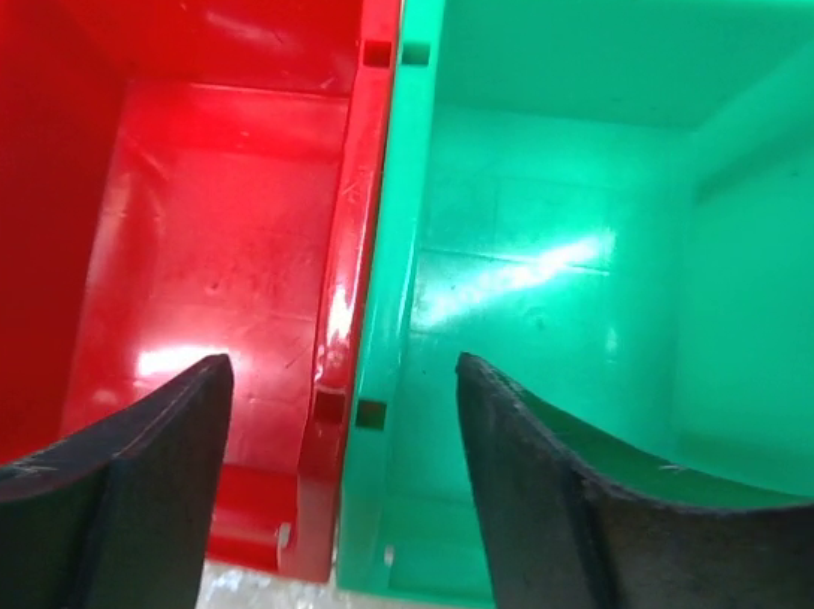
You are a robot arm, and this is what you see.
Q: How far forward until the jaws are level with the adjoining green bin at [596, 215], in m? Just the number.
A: 0.08
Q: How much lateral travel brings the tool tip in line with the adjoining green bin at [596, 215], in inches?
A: 4 to the right
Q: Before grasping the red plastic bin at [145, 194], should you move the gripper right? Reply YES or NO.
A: NO
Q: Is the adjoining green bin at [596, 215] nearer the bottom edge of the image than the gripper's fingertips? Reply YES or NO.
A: NO
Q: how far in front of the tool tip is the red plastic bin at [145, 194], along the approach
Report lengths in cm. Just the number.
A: 9
